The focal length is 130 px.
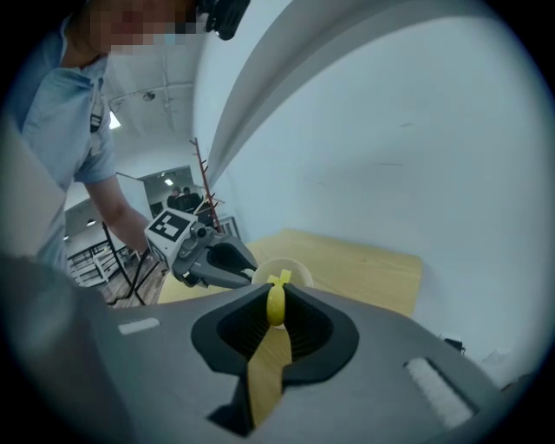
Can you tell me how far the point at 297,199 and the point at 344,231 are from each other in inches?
9.73

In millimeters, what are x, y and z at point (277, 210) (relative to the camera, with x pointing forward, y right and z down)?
(758, -7, -59)

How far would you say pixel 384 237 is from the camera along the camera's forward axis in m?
0.320

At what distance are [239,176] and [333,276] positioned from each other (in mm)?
1042

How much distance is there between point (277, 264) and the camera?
0.188 m

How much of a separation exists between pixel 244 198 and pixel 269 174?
49.4 centimetres

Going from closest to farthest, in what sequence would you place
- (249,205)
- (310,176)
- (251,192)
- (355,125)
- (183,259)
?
(183,259), (355,125), (310,176), (251,192), (249,205)

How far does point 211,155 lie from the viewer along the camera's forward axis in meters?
1.185

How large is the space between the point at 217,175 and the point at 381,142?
1.978 meters

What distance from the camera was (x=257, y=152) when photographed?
724mm

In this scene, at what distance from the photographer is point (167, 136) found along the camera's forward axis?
2.423 m

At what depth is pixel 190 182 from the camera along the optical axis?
3484 millimetres

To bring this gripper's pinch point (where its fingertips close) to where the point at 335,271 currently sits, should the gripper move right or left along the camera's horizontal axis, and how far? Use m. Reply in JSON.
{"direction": "right", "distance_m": 0.146}

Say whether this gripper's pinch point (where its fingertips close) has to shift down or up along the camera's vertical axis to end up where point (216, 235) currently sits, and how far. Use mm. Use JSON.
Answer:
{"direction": "up", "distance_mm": 25}

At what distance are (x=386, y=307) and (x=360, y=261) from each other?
151mm

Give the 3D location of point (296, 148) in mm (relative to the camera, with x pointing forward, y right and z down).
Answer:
(487, 72, -288)

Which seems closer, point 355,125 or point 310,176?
point 355,125

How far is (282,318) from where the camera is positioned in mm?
86

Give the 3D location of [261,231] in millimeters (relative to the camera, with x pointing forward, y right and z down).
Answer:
(1056, -136, 88)

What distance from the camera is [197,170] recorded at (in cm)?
295.8

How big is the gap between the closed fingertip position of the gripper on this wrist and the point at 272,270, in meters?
0.081

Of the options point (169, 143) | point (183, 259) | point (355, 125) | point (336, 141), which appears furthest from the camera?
point (169, 143)

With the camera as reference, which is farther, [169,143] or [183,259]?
[169,143]

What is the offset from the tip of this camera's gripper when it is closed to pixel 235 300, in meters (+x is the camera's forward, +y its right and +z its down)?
(-0.034, -0.020, -0.003)

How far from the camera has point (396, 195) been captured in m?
0.264

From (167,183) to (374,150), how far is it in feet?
15.383

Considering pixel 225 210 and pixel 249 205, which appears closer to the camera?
pixel 249 205
